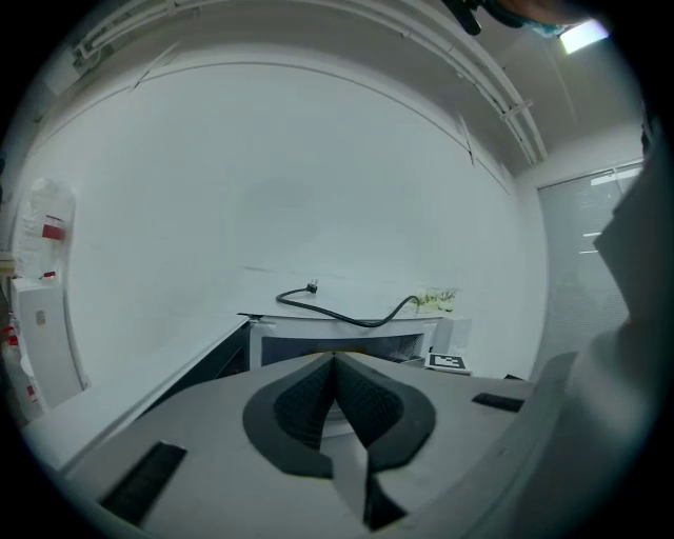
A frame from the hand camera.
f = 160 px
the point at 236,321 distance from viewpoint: 152 millimeters
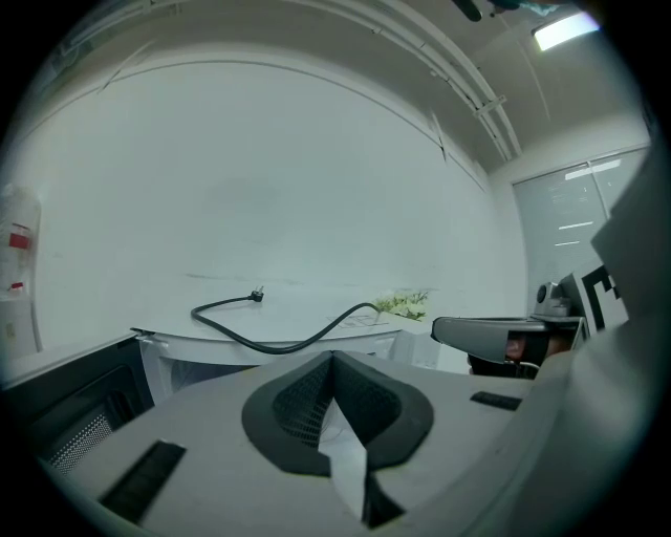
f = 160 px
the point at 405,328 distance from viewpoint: 255 millimeters
